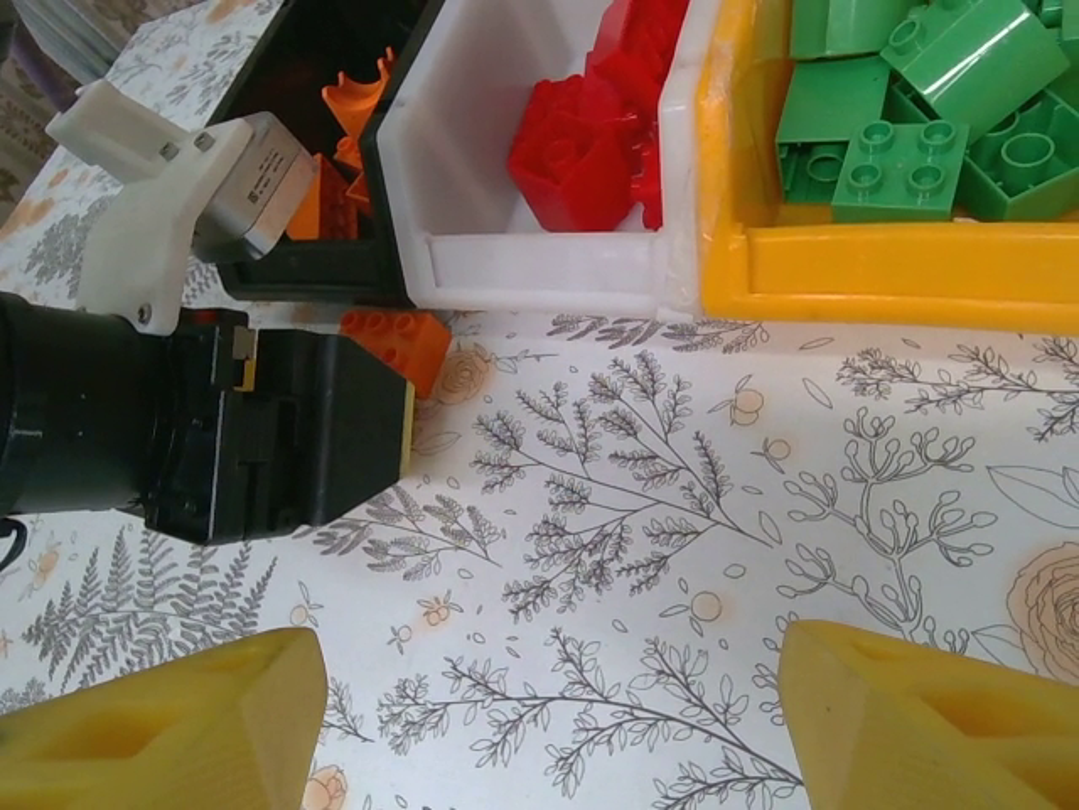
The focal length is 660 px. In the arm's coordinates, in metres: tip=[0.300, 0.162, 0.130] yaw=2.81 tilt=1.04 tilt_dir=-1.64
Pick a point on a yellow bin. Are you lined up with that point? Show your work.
Yellow bin: pixel (877, 279)
Spot straight below the gripper: (719, 723)
Offset right in the picture ~ 0.068 m
Offset up in the picture ~ 0.106 m
Picture right, in the arm's axes = (cos(yaw), sin(yaw)) = (cos(2.81), sin(2.81)) = (-0.946, 0.326)
Picture up, in the arm's axes = (-sin(yaw), cos(yaw)) = (-0.326, -0.946)
Move = offset right * picture right + offset up * picture up = 0.068 * (-0.946, 0.326) + 0.106 * (-0.326, -0.946) = (-0.099, -0.078) m
Target = tip + move = (0.300, 0.162) + (-0.099, -0.078) = (0.201, 0.084) m
Length of the move = sqrt((-0.099)**2 + (-0.078)**2) = 0.126 m
Lined up (within 0.02 m)? 0.126 >= 0.02, so no
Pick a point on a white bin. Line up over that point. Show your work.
White bin: pixel (540, 260)
Spot straight below the gripper: (719, 723)
Offset right in the picture ~ -0.033 m
Offset up in the picture ~ 0.147 m
Picture right, in the arm's axes = (cos(yaw), sin(yaw)) = (cos(2.81), sin(2.81)) = (-0.946, 0.326)
Picture up, in the arm's axes = (-sin(yaw), cos(yaw)) = (-0.326, -0.946)
Move = offset right * picture right + offset up * picture up = -0.033 * (-0.946, 0.326) + 0.147 * (-0.326, -0.946) = (-0.017, -0.150) m
Target = tip + move = (0.300, 0.162) + (-0.017, -0.150) = (0.283, 0.012) m
Length of the move = sqrt((-0.017)**2 + (-0.150)**2) = 0.151 m
Lined up before the move (within 0.02 m)? 0.151 >= 0.02, so no
